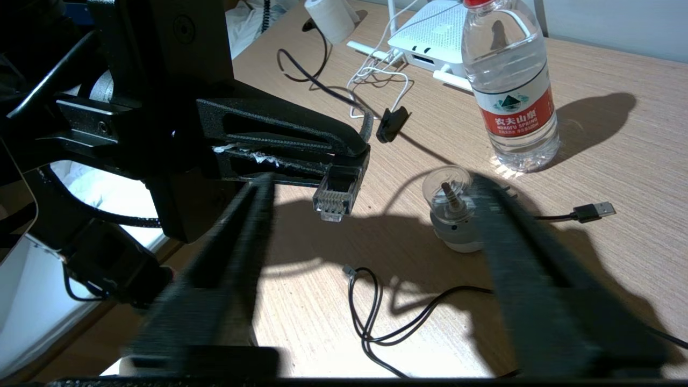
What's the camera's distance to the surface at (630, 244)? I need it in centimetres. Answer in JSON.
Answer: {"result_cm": 28.6}
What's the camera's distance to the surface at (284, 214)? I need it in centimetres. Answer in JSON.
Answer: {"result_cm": 54.1}
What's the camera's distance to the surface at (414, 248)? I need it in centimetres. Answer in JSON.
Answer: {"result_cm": 38.8}
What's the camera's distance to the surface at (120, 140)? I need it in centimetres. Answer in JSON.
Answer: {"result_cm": 14.7}
